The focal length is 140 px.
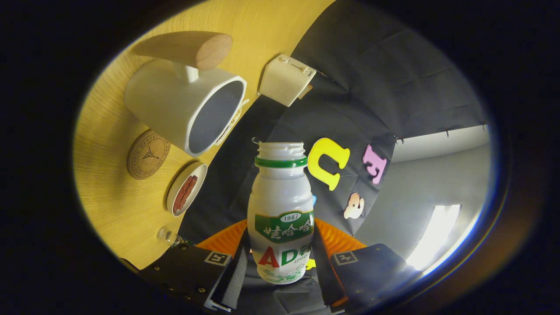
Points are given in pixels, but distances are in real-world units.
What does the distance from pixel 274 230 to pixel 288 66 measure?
52.7 centimetres

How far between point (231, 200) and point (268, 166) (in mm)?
686

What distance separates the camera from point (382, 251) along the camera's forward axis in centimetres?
5.7

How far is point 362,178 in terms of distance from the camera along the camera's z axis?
97.9cm

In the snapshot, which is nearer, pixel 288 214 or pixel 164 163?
pixel 288 214

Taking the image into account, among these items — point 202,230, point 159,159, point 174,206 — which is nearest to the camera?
point 159,159

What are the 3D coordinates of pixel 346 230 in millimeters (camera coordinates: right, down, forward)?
(479, 590, 902)

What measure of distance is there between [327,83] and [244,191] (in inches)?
39.37

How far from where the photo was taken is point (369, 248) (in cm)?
6.5

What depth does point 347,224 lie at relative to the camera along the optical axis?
908 millimetres

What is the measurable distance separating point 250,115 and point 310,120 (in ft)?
1.209

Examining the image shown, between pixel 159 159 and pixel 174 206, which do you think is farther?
pixel 174 206

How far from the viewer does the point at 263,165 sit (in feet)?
0.318

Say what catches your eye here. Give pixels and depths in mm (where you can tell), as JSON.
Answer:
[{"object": "bottle", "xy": [280, 214], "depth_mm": 92}, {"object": "table", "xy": [113, 205]}]

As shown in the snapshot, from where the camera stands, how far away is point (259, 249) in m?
0.099

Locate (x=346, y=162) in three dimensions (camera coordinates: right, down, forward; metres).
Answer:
(0.436, -0.005, 0.929)

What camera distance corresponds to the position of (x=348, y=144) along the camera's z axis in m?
0.943

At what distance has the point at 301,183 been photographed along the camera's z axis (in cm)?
10.1
